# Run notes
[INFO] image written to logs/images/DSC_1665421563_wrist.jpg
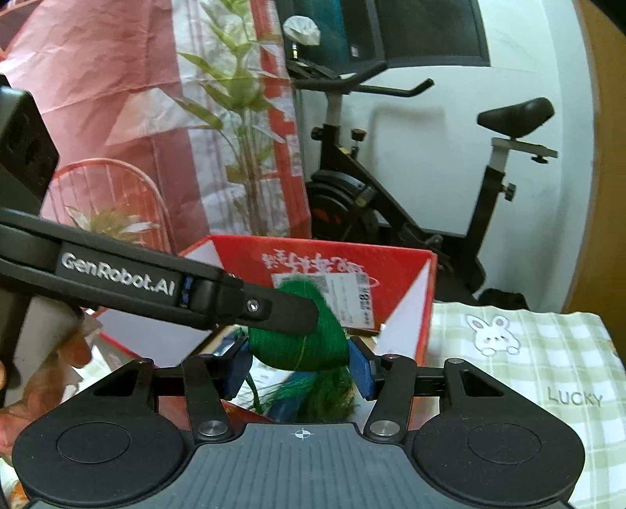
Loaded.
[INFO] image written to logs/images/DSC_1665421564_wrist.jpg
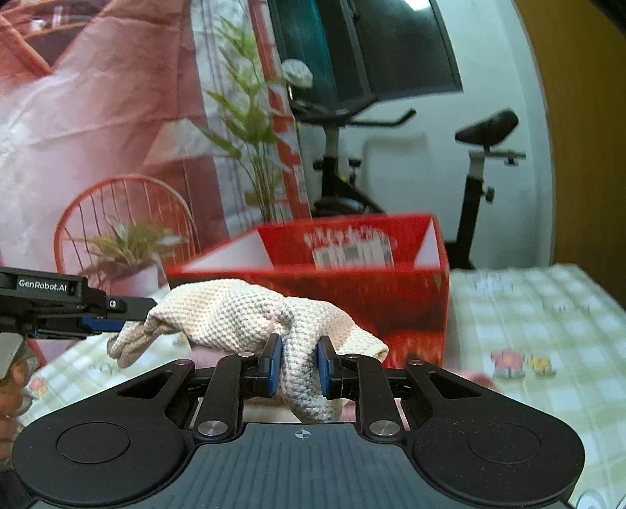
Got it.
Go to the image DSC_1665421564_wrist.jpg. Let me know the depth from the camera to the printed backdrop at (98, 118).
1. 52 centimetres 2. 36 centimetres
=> 1. 52 centimetres
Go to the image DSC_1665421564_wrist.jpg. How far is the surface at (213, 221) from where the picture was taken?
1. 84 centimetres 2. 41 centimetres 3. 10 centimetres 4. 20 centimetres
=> 1. 84 centimetres
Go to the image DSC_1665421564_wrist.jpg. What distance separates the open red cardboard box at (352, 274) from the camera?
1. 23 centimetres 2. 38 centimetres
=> 1. 23 centimetres
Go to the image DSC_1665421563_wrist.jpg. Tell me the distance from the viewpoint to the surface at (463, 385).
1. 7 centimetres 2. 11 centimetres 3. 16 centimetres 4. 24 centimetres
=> 1. 7 centimetres
